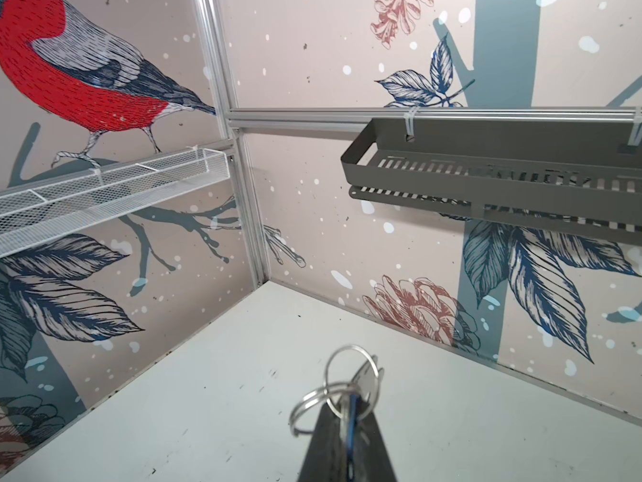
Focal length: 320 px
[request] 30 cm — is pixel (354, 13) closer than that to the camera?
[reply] No.
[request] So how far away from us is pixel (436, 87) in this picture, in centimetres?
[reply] 50.6 cm.
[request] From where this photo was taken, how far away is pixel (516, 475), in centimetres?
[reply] 43.1 cm.
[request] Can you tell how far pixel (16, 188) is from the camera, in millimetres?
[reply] 530 mm.
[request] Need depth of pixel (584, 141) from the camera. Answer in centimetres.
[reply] 36.9 cm.
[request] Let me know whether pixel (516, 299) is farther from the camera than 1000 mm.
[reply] No.
